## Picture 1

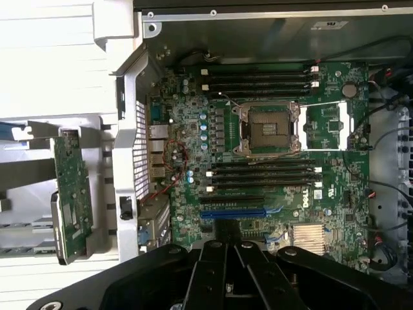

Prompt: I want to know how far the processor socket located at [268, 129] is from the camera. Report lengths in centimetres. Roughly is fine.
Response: Roughly 36 cm

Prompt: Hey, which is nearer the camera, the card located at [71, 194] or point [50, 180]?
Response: The card located at [71, 194]

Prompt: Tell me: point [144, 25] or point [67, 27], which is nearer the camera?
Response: Point [144, 25]

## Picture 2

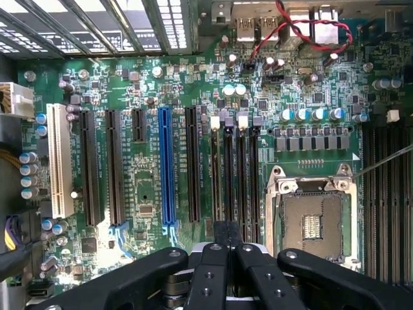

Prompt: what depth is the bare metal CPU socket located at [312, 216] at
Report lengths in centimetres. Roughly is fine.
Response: Roughly 21 cm

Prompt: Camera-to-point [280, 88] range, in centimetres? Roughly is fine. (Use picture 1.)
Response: Roughly 35 cm

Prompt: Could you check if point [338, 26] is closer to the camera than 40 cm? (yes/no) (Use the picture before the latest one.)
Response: Yes

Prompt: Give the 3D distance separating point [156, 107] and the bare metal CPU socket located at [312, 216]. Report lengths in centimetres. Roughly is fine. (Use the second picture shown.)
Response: Roughly 16 cm

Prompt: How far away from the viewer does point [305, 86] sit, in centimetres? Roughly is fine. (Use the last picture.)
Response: Roughly 21 cm

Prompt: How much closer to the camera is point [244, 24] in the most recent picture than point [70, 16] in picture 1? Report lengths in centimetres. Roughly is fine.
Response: 19 cm

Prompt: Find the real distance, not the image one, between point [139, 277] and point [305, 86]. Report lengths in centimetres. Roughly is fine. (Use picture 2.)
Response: Roughly 19 cm

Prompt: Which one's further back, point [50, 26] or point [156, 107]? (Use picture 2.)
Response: Point [156, 107]

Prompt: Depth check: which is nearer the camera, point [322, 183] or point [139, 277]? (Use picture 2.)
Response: Point [139, 277]

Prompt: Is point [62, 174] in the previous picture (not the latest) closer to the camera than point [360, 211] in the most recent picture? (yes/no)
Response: No

